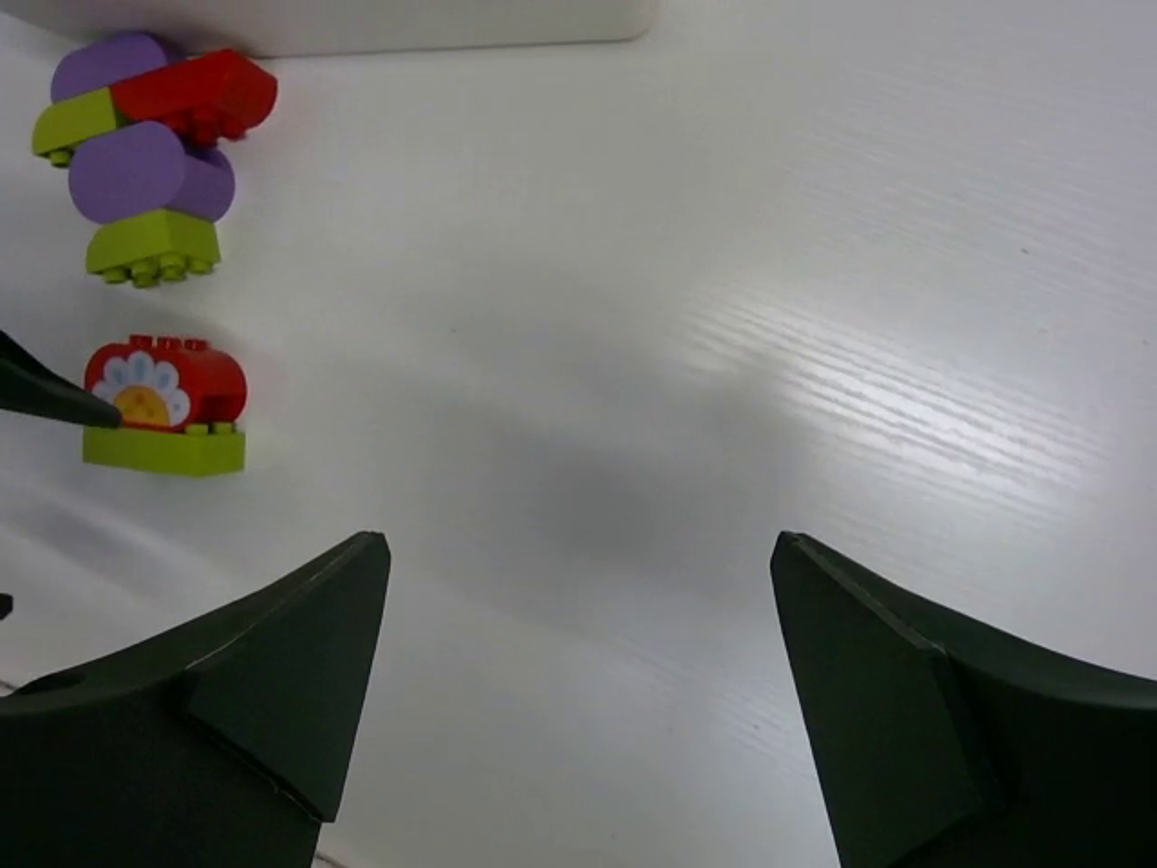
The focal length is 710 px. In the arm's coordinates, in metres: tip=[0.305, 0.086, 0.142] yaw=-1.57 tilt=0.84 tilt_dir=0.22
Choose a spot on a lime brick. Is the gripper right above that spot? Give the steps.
Lime brick: pixel (69, 122)
Spot straight below the gripper: (667, 477)
Error right in the image ≈ -0.265 m
Error up in the image ≈ 0.159 m
Image right, in the arm's axes = (cos(yaw), sin(yaw)) = (cos(-1.57), sin(-1.57)) = (0.001, -1.000)
Image up, in the arm's axes = (-sin(yaw), cos(yaw)) = (1.000, 0.001)
Move = error right × image right + error up × image up = -0.265 × (0.001, -1.000) + 0.159 × (1.000, 0.001) = (0.159, 0.265) m
Target = tip + move = (0.305, 0.086) + (0.159, 0.265) = (0.464, 0.351) m
Length of the move = √(0.159² + 0.265²) = 0.309 m
Lined up (within 0.02 m)? 0.309 ≥ 0.02, so no
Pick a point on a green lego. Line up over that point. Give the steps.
Green lego: pixel (158, 245)
Spot straight below the gripper: (667, 477)
Error right in the image ≈ -0.221 m
Error up in the image ≈ 0.102 m
Image right, in the arm's axes = (cos(yaw), sin(yaw)) = (cos(-1.57), sin(-1.57)) = (0.001, -1.000)
Image up, in the arm's axes = (-sin(yaw), cos(yaw)) = (1.000, 0.001)
Move = error right × image right + error up × image up = -0.221 × (0.001, -1.000) + 0.102 × (1.000, 0.001) = (0.102, 0.221) m
Target = tip + move = (0.305, 0.086) + (0.102, 0.221) = (0.407, 0.307) m
Length of the move = √(0.102² + 0.221²) = 0.243 m
Lined up before the move (within 0.02 m)? 0.243 ≥ 0.02, so no
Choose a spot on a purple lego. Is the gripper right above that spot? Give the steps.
Purple lego: pixel (134, 170)
Spot straight below the gripper: (667, 477)
Error right in the image ≈ -0.231 m
Error up in the image ≈ 0.135 m
Image right, in the arm's axes = (cos(yaw), sin(yaw)) = (cos(-1.57), sin(-1.57)) = (0.001, -1.000)
Image up, in the arm's axes = (-sin(yaw), cos(yaw)) = (1.000, 0.001)
Move = error right × image right + error up × image up = -0.231 × (0.001, -1.000) + 0.135 × (1.000, 0.001) = (0.135, 0.231) m
Target = tip + move = (0.305, 0.086) + (0.135, 0.231) = (0.440, 0.317) m
Length of the move = √(0.135² + 0.231²) = 0.268 m
Lined up (within 0.02 m)? 0.268 ≥ 0.02, so no
